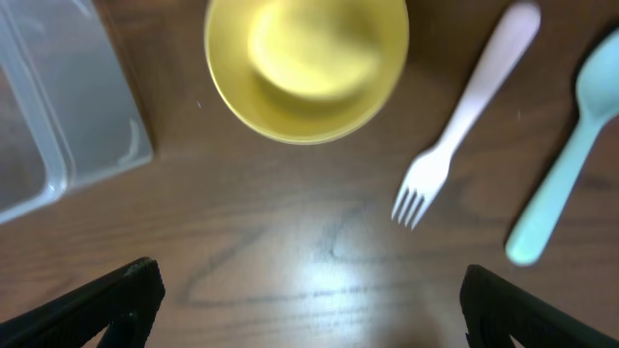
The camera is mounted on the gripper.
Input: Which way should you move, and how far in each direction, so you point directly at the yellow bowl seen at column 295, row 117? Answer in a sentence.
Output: Go 0.009 meters to the left and 0.013 meters up.
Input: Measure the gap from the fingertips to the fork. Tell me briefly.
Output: Something like 0.207 meters.
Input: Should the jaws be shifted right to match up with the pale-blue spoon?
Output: yes
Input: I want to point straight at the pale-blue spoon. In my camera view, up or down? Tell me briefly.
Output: Direction: up.
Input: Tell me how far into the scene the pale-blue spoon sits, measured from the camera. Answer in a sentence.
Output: It's 0.191 meters away.
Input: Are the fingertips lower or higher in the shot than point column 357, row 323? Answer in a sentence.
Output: The fingertips are higher in the shot.
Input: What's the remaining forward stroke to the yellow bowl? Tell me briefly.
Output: Close to 0.150 meters.
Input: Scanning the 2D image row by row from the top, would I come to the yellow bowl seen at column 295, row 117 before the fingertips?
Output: Yes.
